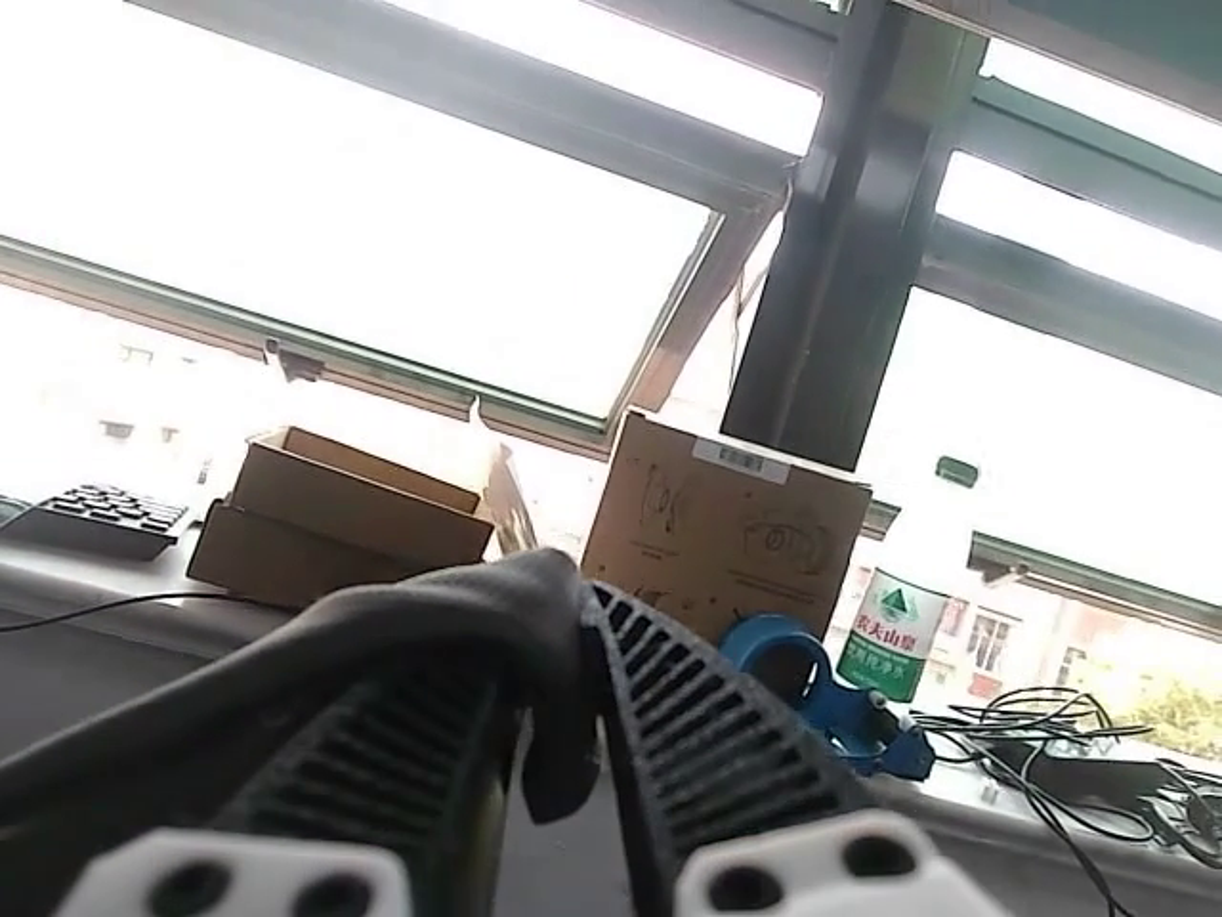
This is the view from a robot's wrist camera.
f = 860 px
### Longest side of the bottle @ 892,640 — how long?
15.5 centimetres.

### How far from the camera would you say the cardboard box @ 736,524 is?
56.9 centimetres.

### how far between the bottle @ 892,640 and the cardboard box @ 736,524
12.1 centimetres.

### At what distance from the camera does the bottle @ 892,640 appear?
55.1 centimetres.

### What's the camera depth reading for the keyboard @ 96,516?
57.8 centimetres.

